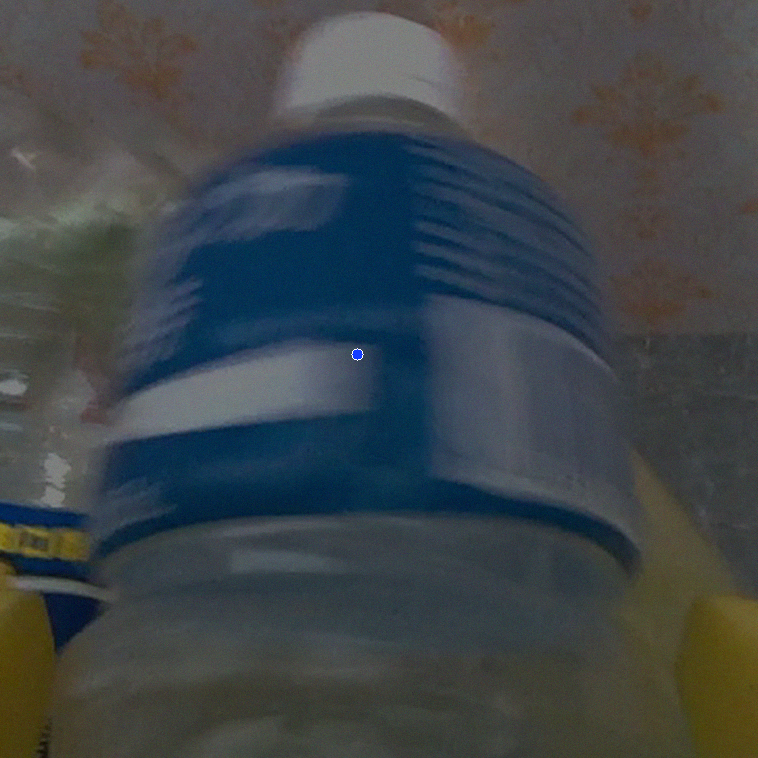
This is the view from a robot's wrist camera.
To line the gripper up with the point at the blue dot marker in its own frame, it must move 1.2 inches up.
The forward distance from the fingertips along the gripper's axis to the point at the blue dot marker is 0.4 inches.
